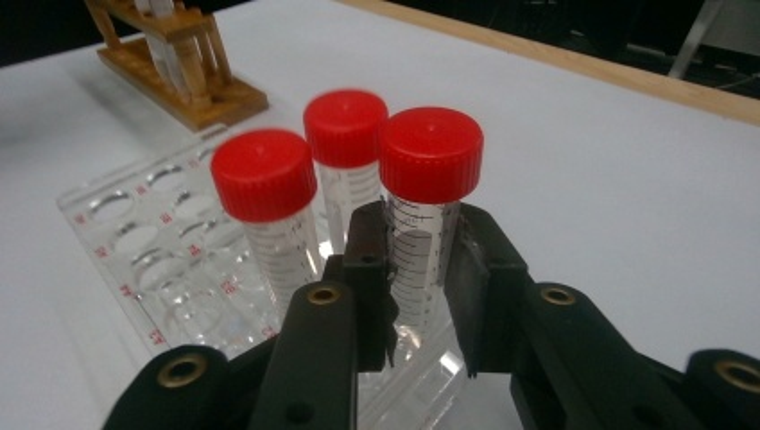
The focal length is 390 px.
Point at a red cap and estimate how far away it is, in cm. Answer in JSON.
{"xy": [262, 167], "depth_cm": 7.8}
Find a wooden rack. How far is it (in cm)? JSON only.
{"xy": [223, 101], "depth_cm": 33.6}
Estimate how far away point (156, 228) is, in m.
0.147
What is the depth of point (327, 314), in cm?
6.5
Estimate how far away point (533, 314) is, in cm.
6.6
